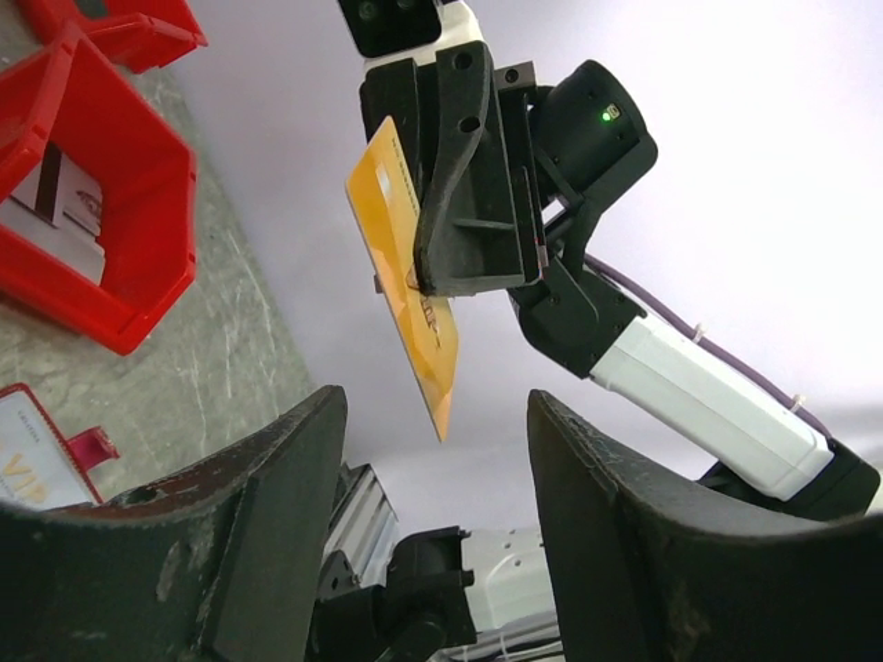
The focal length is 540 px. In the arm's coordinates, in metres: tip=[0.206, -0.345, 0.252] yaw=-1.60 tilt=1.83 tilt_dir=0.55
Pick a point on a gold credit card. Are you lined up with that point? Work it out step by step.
Gold credit card: at (381, 193)
Spot straight below the gripper: (436, 406)
Error right in the image ≈ -0.058 m
Error up in the image ≈ 0.001 m
Image right, in the arm's axes = (cos(yaw), sin(yaw)) = (cos(-1.60), sin(-1.60)) = (-0.029, -1.000)
Image up, in the arm's axes = (-sin(yaw), cos(yaw)) = (1.000, -0.029)
Move = error right × image right + error up × image up = -0.058 × (-0.029, -1.000) + 0.001 × (1.000, -0.029) = (0.003, 0.058) m
New position = tip + move = (0.206, -0.345) + (0.003, 0.058) = (0.209, -0.287) m
Distance to move = √(0.003² + 0.058²) = 0.058 m
Lined up (within 0.02 m)? 0.058 ≥ 0.02, so no
